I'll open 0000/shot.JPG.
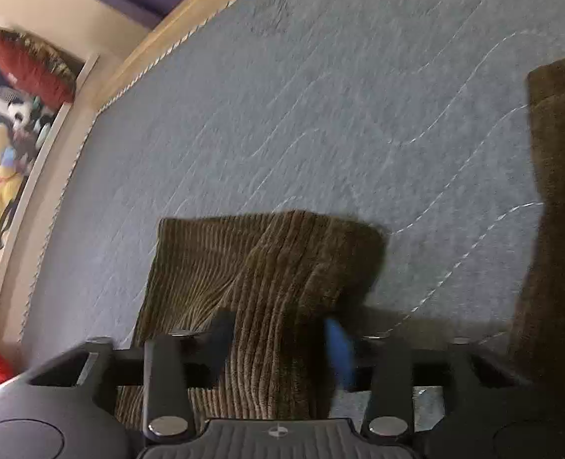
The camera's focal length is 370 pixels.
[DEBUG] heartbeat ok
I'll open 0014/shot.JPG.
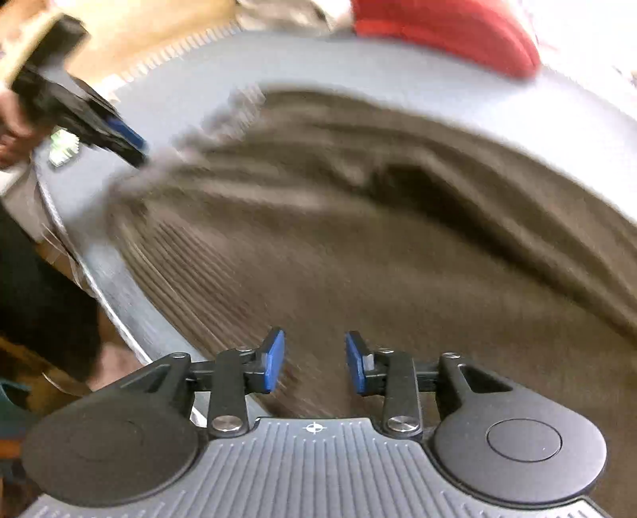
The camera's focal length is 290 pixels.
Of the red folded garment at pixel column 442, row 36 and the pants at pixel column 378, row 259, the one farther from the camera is the red folded garment.
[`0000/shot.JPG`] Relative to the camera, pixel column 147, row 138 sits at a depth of 616 mm.
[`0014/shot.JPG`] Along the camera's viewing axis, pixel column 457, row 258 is 289 mm out.
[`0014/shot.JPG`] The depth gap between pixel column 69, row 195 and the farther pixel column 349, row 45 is 322 mm.
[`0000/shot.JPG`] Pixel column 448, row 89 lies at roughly 209 mm from the camera.
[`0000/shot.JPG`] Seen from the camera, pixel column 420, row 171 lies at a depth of 208 mm.
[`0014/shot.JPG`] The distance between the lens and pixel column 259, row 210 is 333 mm.
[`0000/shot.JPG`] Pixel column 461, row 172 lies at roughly 187 mm from the camera.
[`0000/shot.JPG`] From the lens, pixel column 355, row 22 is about 301 mm away.
